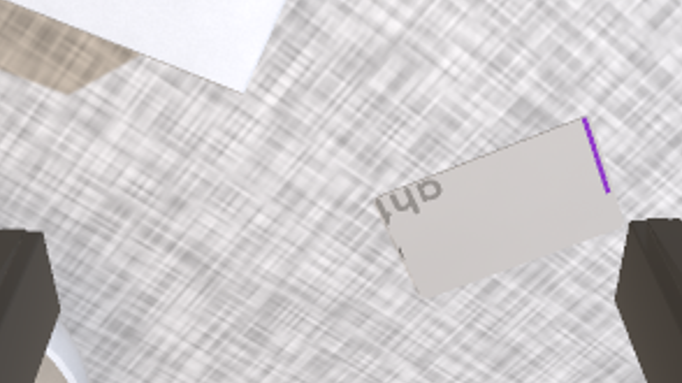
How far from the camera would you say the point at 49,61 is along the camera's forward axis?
32.1 cm

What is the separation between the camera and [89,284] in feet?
1.215

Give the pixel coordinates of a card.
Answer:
(504,207)

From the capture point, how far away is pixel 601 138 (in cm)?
34.7

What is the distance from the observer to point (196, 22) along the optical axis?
0.760ft

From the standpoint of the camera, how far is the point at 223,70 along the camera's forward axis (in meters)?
0.239

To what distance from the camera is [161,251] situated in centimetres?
36.4

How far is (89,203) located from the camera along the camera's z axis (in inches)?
13.81

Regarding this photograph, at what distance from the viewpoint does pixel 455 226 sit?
0.363 meters
